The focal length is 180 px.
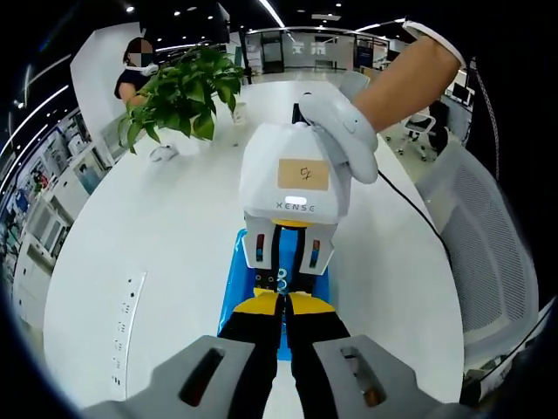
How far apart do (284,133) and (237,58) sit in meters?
1.616

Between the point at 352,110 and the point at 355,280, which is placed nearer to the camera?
the point at 352,110

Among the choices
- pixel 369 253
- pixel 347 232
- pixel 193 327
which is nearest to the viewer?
pixel 193 327

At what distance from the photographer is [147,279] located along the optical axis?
253mm

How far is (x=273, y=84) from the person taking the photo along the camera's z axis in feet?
3.995

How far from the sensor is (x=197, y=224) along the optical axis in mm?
333

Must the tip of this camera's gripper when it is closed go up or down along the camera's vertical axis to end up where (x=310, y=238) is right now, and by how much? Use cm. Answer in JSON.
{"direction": "up", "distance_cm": 3.4}

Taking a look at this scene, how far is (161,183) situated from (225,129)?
32.2 centimetres

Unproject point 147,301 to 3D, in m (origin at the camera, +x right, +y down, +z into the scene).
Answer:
(-0.232, 0.156, 0.225)

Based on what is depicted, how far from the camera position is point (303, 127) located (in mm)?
98

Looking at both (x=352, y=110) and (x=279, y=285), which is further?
(x=279, y=285)

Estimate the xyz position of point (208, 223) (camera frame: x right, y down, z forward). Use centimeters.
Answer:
(-14.1, 2.4, 33.3)

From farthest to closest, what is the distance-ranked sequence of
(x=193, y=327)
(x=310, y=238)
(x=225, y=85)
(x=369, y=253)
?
(x=225, y=85), (x=369, y=253), (x=193, y=327), (x=310, y=238)

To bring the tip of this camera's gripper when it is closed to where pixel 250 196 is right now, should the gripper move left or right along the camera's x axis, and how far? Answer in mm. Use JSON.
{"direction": "left", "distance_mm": 20}

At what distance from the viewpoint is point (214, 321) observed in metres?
0.214

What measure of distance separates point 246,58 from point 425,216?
1.709m

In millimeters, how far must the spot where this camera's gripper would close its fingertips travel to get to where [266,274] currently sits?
55

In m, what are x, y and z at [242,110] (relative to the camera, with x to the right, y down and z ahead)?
(-0.144, -0.365, 0.588)

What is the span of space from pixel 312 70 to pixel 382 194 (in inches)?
250.74

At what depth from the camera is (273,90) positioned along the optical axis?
103.9 cm

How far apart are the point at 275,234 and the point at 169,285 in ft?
0.744

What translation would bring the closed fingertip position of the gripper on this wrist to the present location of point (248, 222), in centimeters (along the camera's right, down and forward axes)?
(-3.4, -4.9, 4.7)

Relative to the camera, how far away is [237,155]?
0.486 m

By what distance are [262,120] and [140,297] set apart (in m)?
0.684

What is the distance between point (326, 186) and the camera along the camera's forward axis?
9.0 centimetres

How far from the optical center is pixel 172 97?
0.307 metres
